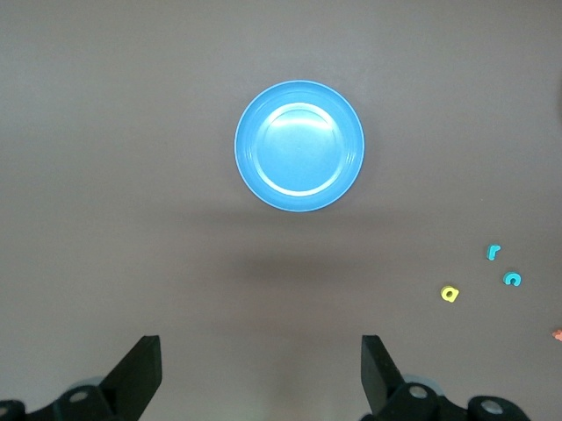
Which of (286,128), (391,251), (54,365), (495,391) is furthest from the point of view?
(54,365)

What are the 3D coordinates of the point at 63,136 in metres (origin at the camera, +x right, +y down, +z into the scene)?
(-0.365, -0.129, 0.559)

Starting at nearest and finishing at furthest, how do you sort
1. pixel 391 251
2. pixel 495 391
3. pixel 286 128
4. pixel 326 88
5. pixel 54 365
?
pixel 326 88 → pixel 286 128 → pixel 391 251 → pixel 495 391 → pixel 54 365

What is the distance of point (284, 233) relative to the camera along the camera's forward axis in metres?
0.572

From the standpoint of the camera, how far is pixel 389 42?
0.502 meters

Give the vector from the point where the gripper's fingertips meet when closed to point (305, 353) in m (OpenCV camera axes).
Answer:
(0.049, 0.191, 0.451)

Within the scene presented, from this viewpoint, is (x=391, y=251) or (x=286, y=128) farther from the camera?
(x=391, y=251)

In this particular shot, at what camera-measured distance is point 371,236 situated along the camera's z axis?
1.850 ft

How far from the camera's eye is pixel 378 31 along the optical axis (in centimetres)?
50.0

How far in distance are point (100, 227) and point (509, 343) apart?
0.742m

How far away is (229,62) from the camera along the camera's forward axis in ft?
1.709

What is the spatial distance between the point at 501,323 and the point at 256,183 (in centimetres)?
48.4

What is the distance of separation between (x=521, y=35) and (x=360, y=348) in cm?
55.4

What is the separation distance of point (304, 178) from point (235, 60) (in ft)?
0.686

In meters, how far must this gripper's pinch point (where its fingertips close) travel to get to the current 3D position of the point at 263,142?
0.414

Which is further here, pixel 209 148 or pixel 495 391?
pixel 495 391

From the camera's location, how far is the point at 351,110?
50.4 centimetres

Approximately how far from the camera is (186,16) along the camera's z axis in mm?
511

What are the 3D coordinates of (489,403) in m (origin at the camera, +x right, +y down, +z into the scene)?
(0.059, 0.054, 0.096)

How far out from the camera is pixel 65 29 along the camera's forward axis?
524 mm

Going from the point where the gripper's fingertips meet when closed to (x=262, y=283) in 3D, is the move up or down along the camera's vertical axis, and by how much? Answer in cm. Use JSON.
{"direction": "down", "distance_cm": 5.9}

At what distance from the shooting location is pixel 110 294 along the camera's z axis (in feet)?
2.014

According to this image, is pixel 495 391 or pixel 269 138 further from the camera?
pixel 495 391

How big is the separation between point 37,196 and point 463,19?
738 mm

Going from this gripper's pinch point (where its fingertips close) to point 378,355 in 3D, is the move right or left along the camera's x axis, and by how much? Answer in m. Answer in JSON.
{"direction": "right", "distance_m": 0.046}

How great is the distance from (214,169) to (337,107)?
21.8 centimetres

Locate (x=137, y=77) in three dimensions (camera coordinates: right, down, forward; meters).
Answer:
(-0.231, -0.216, 0.533)
